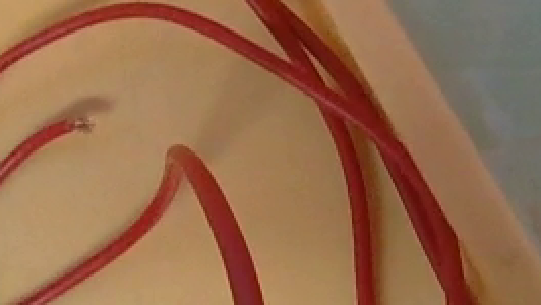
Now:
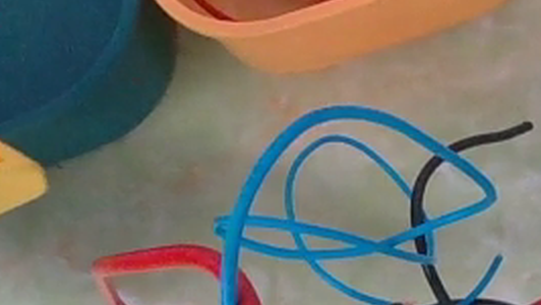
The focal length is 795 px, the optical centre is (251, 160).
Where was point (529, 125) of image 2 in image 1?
out of view
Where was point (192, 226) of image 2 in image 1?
out of view
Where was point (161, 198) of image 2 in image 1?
out of view
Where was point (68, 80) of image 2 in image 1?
out of view
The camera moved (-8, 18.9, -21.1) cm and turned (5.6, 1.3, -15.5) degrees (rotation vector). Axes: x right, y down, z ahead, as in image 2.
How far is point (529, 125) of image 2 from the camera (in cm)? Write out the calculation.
Same point in image 1: out of view, so can't triangulate
Depth ~ 30.3 cm
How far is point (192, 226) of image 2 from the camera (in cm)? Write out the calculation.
Same point in image 1: out of view, so can't triangulate
Depth ~ 33.7 cm
